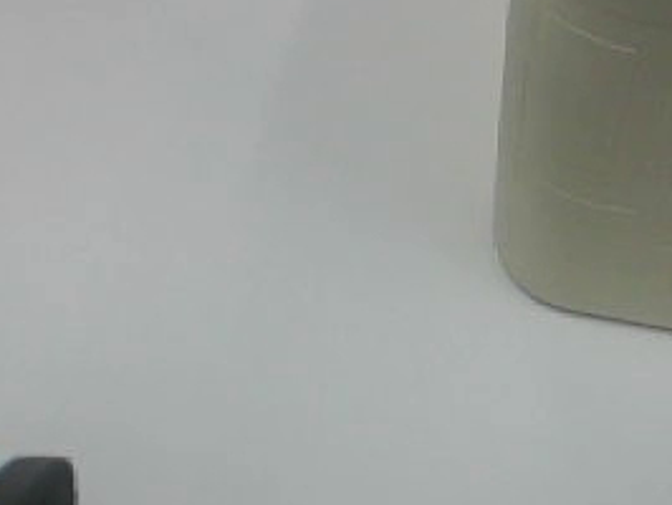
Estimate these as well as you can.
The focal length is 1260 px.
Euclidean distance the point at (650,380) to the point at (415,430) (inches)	3
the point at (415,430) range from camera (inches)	15
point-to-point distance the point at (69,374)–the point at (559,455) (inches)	6
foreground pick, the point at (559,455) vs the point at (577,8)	point at (577,8)
